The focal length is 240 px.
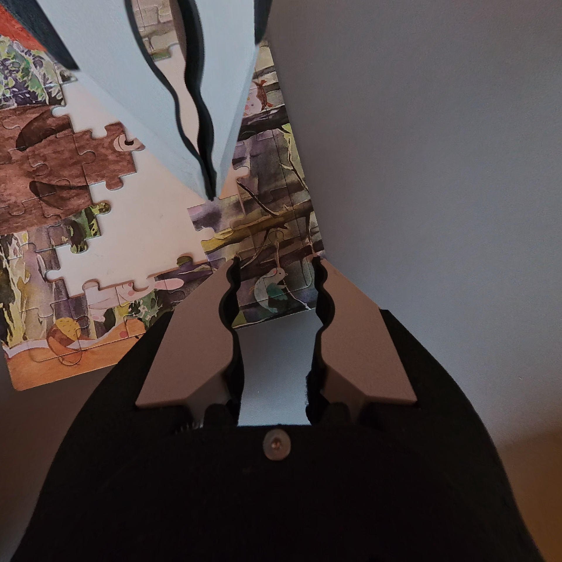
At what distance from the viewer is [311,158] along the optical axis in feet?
0.521

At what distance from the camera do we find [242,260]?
0.157m

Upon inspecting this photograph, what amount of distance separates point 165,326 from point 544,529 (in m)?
0.280

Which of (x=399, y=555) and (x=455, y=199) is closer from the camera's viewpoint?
(x=399, y=555)

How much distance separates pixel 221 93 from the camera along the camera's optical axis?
0.287ft

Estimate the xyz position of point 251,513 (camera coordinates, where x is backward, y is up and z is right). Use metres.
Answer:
(-0.041, -0.041, -0.005)

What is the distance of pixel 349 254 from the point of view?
0.523 feet

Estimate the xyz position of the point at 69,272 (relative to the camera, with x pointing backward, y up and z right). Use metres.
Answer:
(-0.154, 0.006, -0.138)

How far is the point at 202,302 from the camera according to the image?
9.7 cm

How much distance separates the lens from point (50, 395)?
0.152m

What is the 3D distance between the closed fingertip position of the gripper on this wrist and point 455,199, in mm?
129

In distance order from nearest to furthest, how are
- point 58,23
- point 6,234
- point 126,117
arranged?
point 58,23, point 126,117, point 6,234

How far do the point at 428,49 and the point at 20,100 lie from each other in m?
0.272

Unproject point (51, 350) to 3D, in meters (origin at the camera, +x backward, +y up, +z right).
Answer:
(-0.152, -0.045, -0.149)

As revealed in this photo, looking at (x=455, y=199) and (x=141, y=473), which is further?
(x=455, y=199)

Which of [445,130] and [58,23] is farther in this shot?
[445,130]

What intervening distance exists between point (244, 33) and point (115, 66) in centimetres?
4.2

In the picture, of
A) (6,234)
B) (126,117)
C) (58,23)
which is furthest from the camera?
(6,234)

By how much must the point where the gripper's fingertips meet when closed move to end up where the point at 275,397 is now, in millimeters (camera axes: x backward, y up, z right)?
(-4, -91, -2)

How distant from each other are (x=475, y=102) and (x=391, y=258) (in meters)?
0.122

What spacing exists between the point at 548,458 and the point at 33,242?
0.374 m

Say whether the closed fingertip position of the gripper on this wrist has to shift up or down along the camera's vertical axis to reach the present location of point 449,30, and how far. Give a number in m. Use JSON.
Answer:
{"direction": "up", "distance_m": 0.158}

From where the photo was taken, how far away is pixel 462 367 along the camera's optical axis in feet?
0.528

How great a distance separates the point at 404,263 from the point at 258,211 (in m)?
0.105

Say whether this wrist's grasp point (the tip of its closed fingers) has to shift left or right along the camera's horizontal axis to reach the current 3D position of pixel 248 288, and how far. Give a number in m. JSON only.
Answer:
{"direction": "left", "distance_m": 0.020}

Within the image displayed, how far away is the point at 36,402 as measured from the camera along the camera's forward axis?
0.498ft

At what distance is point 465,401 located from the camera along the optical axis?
6.2cm
